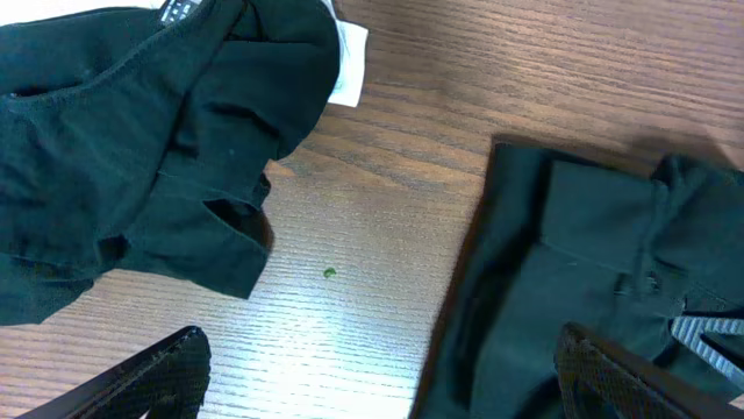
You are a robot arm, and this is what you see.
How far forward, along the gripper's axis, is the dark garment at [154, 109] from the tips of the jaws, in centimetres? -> 13.4
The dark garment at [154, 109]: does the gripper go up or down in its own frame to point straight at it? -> up
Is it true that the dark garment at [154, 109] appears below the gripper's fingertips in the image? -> no
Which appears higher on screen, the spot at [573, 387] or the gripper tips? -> the gripper tips
